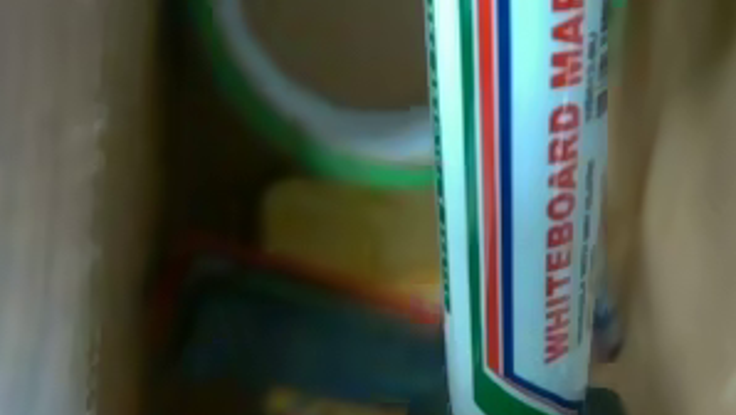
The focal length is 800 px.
Which is farther away in this picture, the spot at (366,216) or the spot at (203,297)? Reply in plain English. Answer: I think the spot at (366,216).
Depth-wise, how much farther is the spot at (416,161) than the spot at (472,122)? Roughly is fine. Reply in plain English. Answer: Roughly 0.10 meters.
I'd like the distance from the camera to the spot at (240,132). Roughly is fine. Reply in plain English. Answer: It's about 0.21 meters away.
